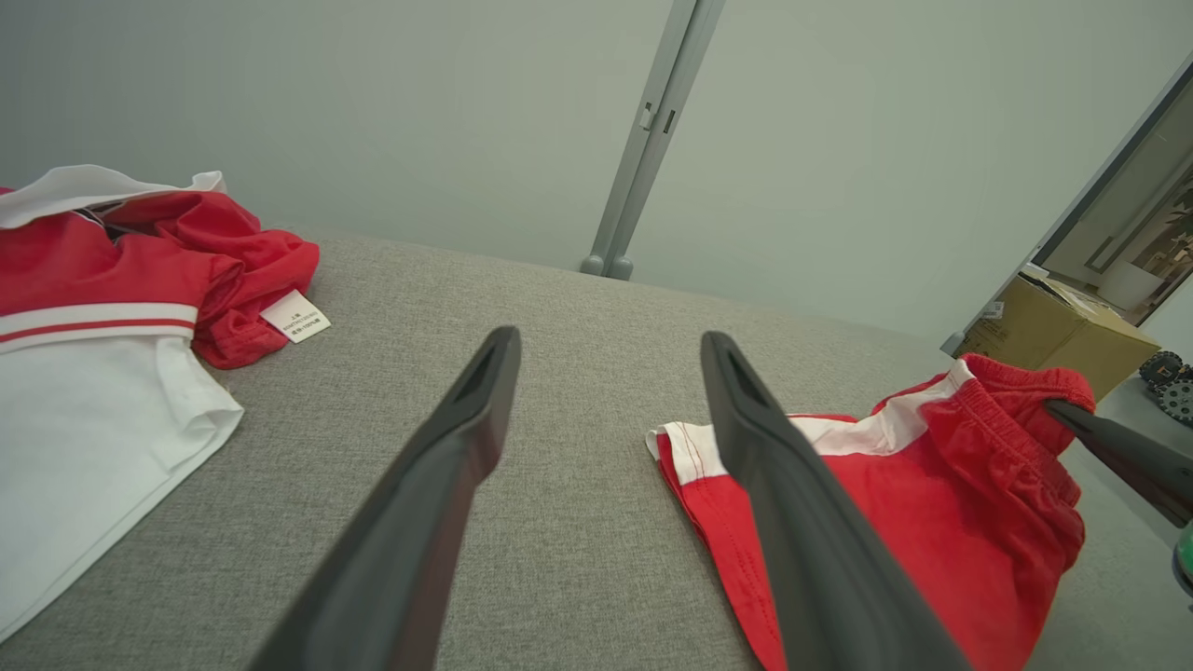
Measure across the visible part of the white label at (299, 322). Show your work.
Actual size: about 2.8 cm
Edge pixels: (278, 301), (312, 335)
Size in pixels = sqrt((312 - 278)^2 + (335 - 301)^2) = 48 px
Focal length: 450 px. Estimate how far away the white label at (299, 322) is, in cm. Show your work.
Depth = focal length * actual size / size in pixels = 450 * 2.8 / 48 = 26.2 cm
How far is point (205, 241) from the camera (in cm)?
23.4
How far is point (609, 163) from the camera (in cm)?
66.6
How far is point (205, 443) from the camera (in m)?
0.180
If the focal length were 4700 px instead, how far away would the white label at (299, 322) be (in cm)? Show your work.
Depth = focal length * actual size / size in pixels = 4700 * 2.8 / 48 = 274.2 cm
